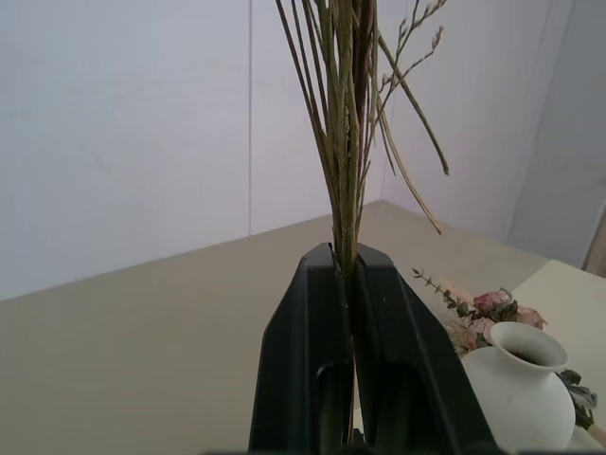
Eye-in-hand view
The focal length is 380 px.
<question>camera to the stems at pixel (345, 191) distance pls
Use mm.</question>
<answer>About 80 millimetres</answer>
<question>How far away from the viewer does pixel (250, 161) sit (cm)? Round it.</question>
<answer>About 69 centimetres</answer>
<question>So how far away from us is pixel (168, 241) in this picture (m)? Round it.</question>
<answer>About 0.63 metres</answer>
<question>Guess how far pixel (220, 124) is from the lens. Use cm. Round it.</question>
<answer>About 63 centimetres</answer>
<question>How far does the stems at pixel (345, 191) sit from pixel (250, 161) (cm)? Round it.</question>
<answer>About 63 centimetres</answer>
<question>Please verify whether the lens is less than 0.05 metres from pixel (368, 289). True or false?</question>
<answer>False</answer>
